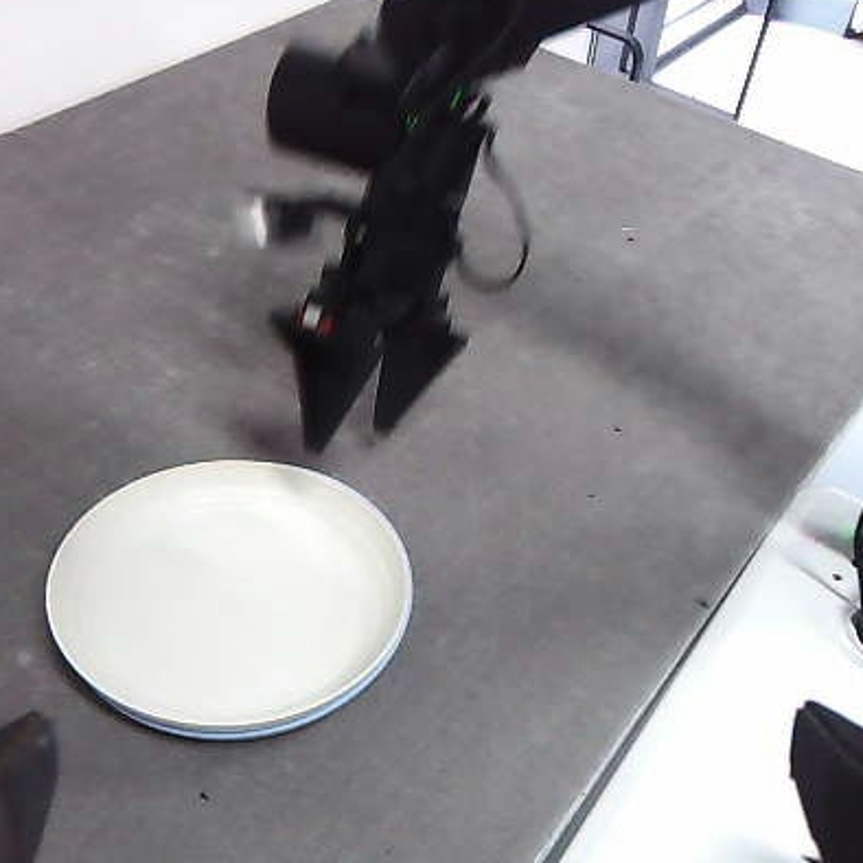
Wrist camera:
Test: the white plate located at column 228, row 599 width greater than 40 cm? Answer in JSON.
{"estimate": false}
